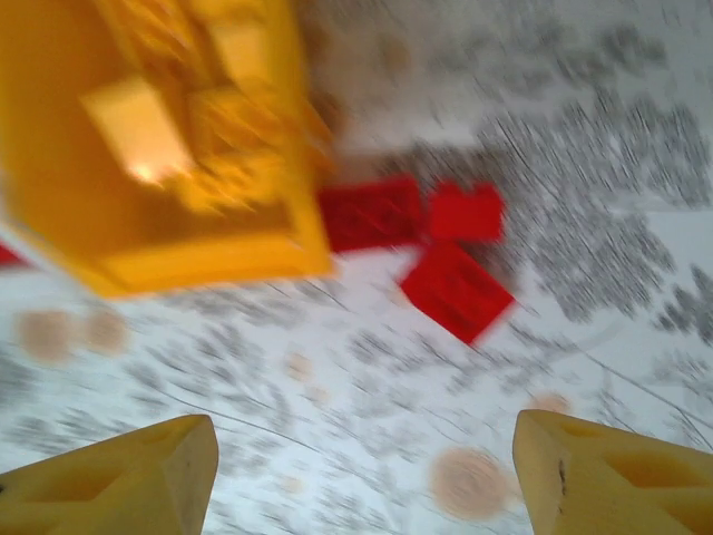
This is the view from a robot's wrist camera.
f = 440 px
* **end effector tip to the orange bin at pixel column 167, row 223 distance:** 18.4 cm.
